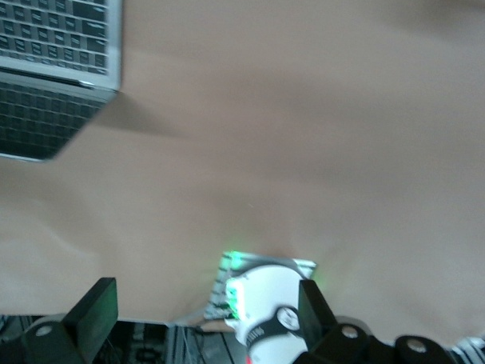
(1) The laptop — how much sideways and how much up or down to line up?
Solution: 21.2 cm left and 20.2 cm up, then it's aligned.
(2) So how far away from us is the laptop in this picture?
Solution: About 37.4 cm from the camera.
